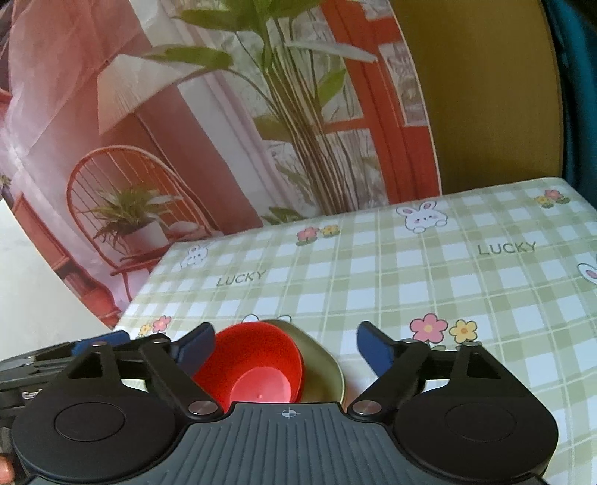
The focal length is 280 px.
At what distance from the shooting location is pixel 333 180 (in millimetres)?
518

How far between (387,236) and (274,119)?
277 mm

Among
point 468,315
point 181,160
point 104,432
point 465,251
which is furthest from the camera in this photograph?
point 181,160

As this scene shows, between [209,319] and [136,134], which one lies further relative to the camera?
[136,134]

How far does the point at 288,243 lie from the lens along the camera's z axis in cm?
49.4

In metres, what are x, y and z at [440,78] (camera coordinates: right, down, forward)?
(0.253, -0.299, 0.335)

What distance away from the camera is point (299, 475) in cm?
3.8

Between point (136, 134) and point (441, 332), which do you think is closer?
point (441, 332)

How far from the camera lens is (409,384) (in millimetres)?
65

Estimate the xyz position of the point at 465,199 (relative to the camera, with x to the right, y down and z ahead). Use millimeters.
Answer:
(303, -103, 397)

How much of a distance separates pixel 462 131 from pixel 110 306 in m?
1.165

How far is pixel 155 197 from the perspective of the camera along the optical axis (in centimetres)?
59.7

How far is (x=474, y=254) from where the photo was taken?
0.306m

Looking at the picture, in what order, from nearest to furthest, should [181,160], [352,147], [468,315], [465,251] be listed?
[468,315]
[465,251]
[352,147]
[181,160]

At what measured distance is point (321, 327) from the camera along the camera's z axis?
12.77 inches

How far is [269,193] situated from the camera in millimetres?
568

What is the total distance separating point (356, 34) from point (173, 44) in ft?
1.005

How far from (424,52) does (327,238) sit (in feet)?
1.196

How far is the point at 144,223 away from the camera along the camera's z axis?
65.8 cm

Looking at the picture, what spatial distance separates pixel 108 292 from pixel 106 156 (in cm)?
54.0

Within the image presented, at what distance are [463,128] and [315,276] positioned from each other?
374mm

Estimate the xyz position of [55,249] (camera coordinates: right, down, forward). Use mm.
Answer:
(-790, -38, 707)

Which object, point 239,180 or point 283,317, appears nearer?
point 283,317
